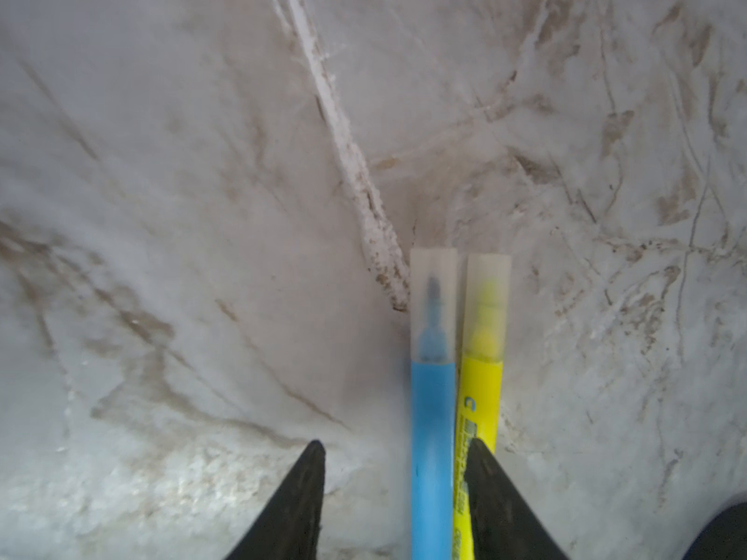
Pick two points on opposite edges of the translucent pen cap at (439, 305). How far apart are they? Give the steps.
Real size ≈ 1.8 cm
Edges: (409, 305), (456, 305)
Size in the image = 456 - 409 = 47 px
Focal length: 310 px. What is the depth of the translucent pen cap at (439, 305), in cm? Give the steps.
Depth = focal length × real size / size in the image = 310 × 1.8 / 47 = 11.9 cm
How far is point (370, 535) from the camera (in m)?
0.12
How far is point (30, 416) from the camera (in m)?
0.08
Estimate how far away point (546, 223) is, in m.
0.13
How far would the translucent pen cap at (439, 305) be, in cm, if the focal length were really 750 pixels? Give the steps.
Depth = focal length × real size / size in the image = 750 × 1.8 / 47 = 28.7 cm
